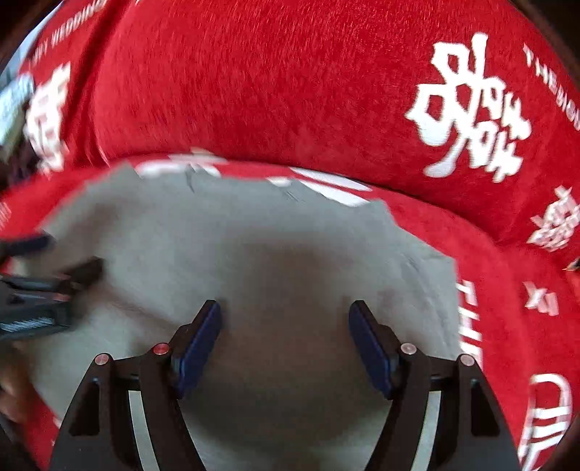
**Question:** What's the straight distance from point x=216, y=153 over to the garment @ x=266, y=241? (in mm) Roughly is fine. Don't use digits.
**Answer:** one hundred seventy-eight millimetres

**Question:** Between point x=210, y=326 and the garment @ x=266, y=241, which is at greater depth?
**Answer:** the garment @ x=266, y=241

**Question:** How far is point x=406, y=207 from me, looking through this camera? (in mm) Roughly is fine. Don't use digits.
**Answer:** two hundred fifty-one millimetres

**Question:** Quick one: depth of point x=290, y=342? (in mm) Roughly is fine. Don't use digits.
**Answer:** one hundred twenty-four millimetres

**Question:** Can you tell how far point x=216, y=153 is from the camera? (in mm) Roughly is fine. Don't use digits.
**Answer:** two hundred seventy-five millimetres

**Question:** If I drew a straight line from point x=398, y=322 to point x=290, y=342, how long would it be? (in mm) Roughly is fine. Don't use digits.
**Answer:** seventy-eight millimetres

